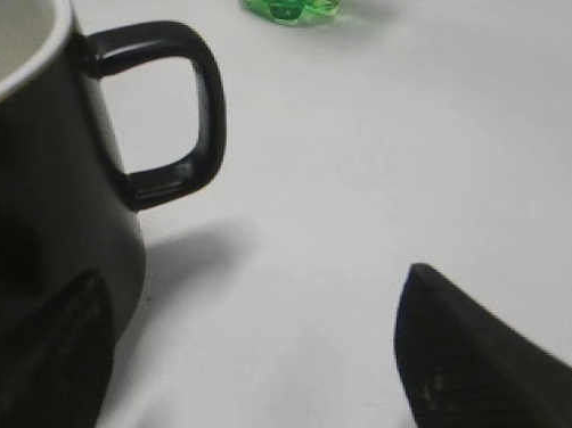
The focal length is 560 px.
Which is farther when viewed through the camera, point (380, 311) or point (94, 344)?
point (380, 311)

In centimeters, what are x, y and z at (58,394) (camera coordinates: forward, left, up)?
(9.1, 3.7, -2.9)

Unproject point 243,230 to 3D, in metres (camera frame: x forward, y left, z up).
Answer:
(0.191, 0.015, -0.006)

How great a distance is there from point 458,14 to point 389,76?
0.277 ft

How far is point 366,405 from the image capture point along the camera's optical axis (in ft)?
0.488

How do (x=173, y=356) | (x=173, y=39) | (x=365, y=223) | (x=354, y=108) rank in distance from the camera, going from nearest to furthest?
(x=173, y=39)
(x=173, y=356)
(x=365, y=223)
(x=354, y=108)

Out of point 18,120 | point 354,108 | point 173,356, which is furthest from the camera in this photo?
point 354,108

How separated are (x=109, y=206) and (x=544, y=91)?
0.208 m

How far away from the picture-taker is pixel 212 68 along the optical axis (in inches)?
5.41

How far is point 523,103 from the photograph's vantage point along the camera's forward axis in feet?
0.820

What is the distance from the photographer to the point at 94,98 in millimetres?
119

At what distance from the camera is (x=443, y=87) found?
0.262 meters

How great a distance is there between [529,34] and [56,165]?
10.66 inches

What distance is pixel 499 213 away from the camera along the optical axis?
202mm

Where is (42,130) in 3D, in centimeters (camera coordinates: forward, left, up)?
(10.1, 4.5, 1.5)

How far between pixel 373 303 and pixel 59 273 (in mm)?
92

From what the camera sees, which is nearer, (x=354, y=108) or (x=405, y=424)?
(x=405, y=424)

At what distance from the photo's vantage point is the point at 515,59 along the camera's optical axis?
27.9cm

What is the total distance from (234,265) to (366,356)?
0.164ft

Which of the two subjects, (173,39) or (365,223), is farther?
(365,223)

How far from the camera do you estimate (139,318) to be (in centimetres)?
16.4

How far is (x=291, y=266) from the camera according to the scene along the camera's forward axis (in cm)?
18.0
